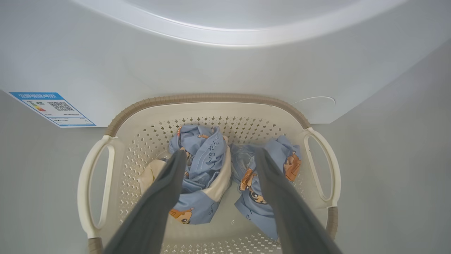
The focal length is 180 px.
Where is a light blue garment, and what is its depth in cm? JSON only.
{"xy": [202, 142], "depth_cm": 26.7}
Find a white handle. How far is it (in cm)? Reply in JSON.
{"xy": [91, 228], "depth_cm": 16.8}
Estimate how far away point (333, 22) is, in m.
0.175
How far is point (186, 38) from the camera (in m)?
0.177
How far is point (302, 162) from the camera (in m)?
0.265
